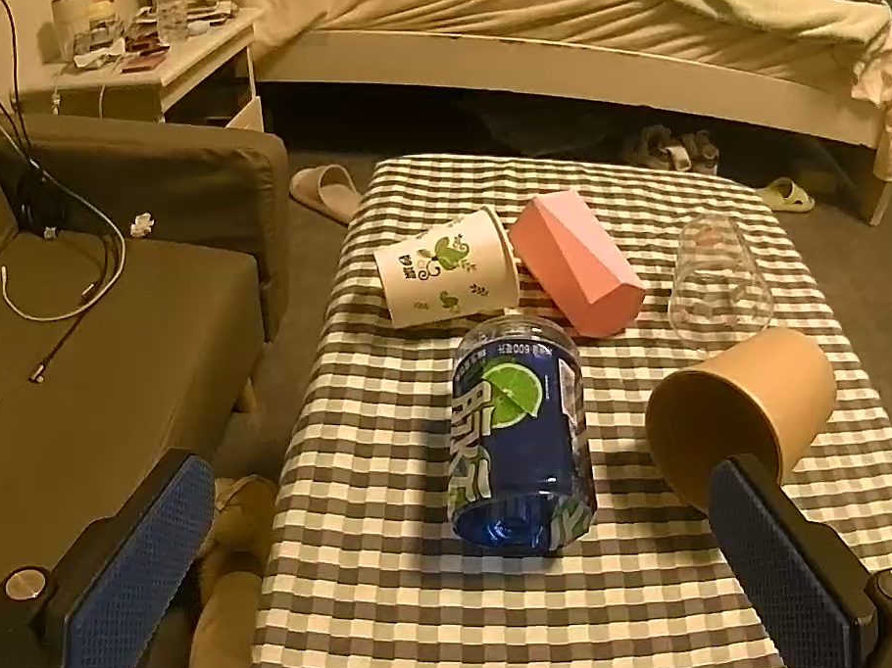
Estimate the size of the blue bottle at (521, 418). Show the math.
Real size ≈ 12.6 cm
Opposite edges: (521, 314), (521, 557)
Apparent size = 557 − 314 = 243 px
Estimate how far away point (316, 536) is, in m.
0.28
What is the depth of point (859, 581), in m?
0.07
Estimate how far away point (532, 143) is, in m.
1.72
